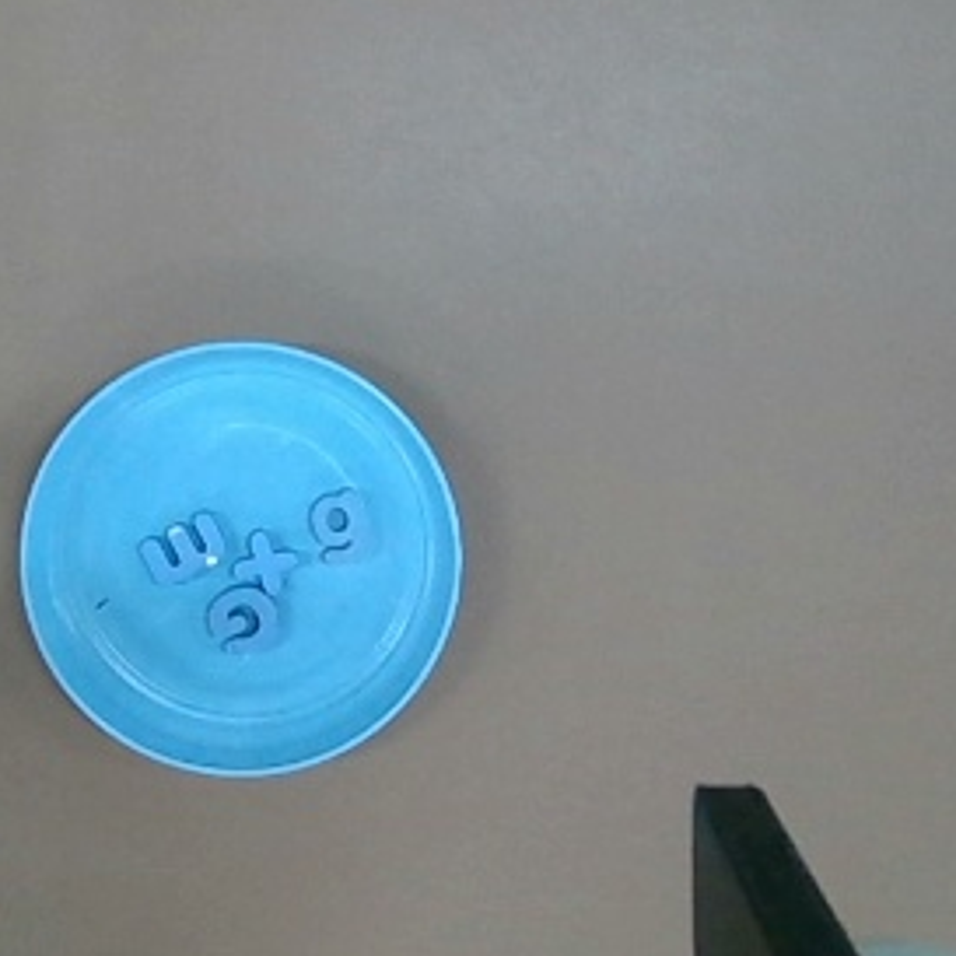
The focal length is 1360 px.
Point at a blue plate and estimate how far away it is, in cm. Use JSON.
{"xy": [239, 516], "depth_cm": 62.9}
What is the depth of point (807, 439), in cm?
63.8
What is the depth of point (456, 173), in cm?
62.8
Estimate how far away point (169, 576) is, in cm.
62.6
